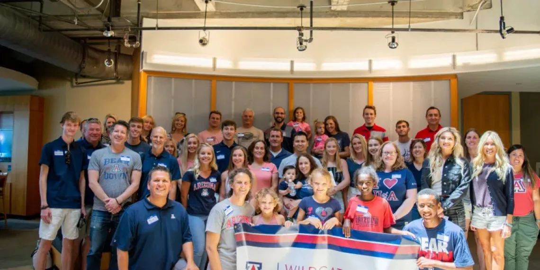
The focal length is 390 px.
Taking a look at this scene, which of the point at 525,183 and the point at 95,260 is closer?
the point at 95,260

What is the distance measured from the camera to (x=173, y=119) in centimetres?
603

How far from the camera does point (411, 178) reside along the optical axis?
3.90 m

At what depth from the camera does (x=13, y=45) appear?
20.7ft

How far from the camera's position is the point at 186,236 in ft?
10.2

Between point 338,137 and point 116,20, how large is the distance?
4763 mm

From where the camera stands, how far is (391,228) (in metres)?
3.40

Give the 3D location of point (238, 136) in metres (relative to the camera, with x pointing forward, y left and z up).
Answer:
(6.44, 0.51, -0.03)

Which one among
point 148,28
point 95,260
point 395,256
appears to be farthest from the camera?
point 148,28

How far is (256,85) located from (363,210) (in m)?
4.66

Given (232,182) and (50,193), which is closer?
(232,182)

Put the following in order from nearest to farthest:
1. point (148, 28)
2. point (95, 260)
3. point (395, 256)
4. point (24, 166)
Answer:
point (395, 256) < point (95, 260) < point (148, 28) < point (24, 166)

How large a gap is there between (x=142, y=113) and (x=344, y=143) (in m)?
3.71

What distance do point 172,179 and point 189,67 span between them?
3699 mm

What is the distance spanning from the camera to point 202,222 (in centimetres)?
405

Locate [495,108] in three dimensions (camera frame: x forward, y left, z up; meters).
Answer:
(9.83, -5.68, 0.66)

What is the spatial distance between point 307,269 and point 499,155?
2.39 metres

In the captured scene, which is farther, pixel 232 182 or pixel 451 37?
pixel 451 37

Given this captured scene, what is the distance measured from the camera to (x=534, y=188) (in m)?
4.67

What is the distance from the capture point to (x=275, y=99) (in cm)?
761

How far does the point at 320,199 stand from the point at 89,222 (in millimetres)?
2752

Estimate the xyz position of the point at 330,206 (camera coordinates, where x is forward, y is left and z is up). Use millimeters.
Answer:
(3479, -538, -635)

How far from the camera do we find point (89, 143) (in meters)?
4.50
